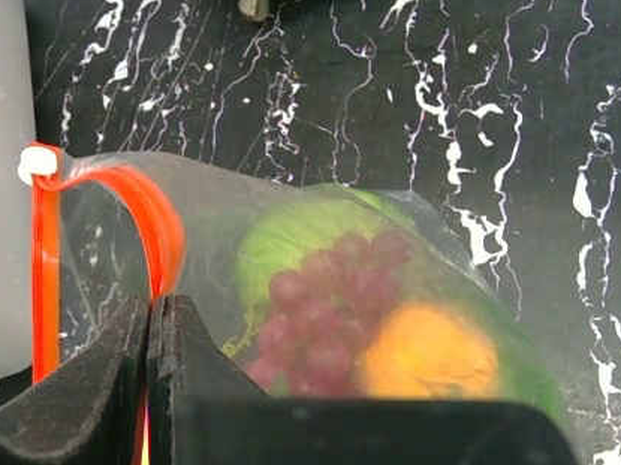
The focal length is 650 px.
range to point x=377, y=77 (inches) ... 18
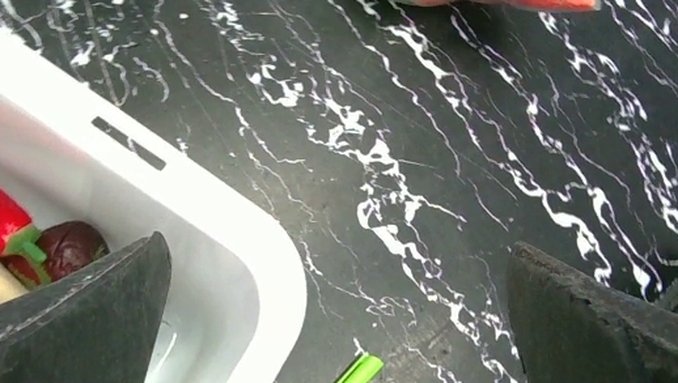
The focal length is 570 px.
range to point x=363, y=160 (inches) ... 17
